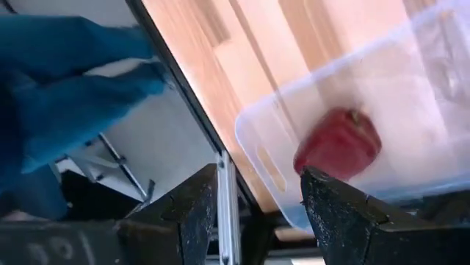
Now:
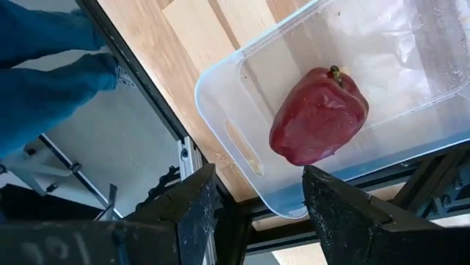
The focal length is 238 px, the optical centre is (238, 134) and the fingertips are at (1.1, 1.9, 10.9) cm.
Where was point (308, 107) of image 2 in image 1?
[327, 141]
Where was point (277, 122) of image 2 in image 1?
[301, 149]
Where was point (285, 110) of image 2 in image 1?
[308, 141]
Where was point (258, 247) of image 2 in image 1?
[279, 255]
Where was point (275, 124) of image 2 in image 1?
[299, 150]
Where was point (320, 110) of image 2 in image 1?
[337, 144]
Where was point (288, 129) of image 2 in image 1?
[309, 157]
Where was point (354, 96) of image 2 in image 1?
[367, 135]
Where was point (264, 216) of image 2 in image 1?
[284, 227]
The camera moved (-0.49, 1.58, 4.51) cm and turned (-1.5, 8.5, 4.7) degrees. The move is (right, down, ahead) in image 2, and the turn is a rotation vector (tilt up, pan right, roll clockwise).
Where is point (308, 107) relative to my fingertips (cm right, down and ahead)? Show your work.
Same point in image 1: (327, 141)
Lens distortion: small
With the camera's turn undone = (327, 141) rotated by (1.5, -8.5, -4.7) degrees = (289, 129)
Parallax in y = 129 - 107 = 22 px
Pixels from centre = 129 - 134 = -5 px
Depth = (focal length * move down - pixels from centre * move ahead) / parallax = (238 * 1.58 - (-5) * 4.51) / 22 = (376.04 - (-22.55)) / 22 = 398.59 / 22 = 18.1 cm
Right of the camera = (x - centre x) * depth / focal length = (308 - 238) * 18.1 / 238 = 5.3 cm
Down from the camera = (y - centre y) * depth / focal length = (107 - 134) * 18.1 / 238 = -2.1 cm
From the fingertips = (right, down, depth) - fingertips = (5.3, -2.1, 18.1) - (1.1, 1.9, 10.9) = (4.2, -4.0, 7.2) cm
Would the fingertips close on that exact spot? no
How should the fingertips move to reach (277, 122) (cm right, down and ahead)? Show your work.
Same point in image 1: (301, 149)
Lens distortion: small
With the camera's turn undone = (301, 149) rotated by (1.5, -8.5, -4.7) degrees = (265, 139)
Parallax in y = 139 - 122 = 17 px
Pixels from centre = 139 - 134 = 5 px
Depth = (focal length * move down - pixels from centre * move ahead) / parallax = (238 * 1.58 - 5 * 4.51) / 17 = (376.04 - 22.55) / 17 = 353.49 / 17 = 20.8 cm
Right of the camera = (x - centre x) * depth / focal length = (277 - 238) * 20.8 / 238 = 3.4 cm
Down from the camera = (y - centre y) * depth / focal length = (122 - 134) * 20.8 / 238 = -1.0 cm
From the fingertips = (right, down, depth) - fingertips = (3.4, -1.0, 20.8) - (1.1, 1.9, 10.9) = (2.3, -2.9, 9.9) cm
Would the fingertips close on that exact spot? no
